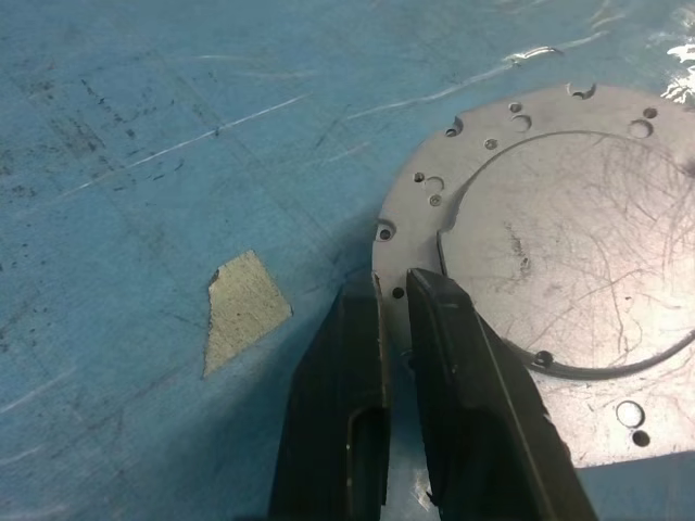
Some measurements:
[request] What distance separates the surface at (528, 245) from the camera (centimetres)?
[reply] 10.4 cm or so.
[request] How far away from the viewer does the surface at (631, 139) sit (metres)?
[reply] I'd estimate 0.113 m.
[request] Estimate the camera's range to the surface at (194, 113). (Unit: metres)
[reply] Looks like 0.149 m.
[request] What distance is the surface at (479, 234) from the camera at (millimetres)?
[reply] Roughly 107 mm from the viewpoint.
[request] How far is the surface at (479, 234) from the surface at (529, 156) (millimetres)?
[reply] roughly 28 mm
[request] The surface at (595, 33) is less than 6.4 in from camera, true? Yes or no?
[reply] No
